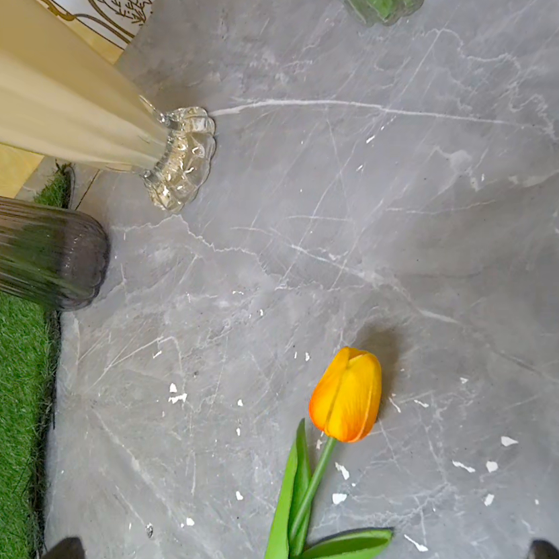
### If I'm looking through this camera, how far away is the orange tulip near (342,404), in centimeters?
22.8

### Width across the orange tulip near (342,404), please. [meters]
0.032

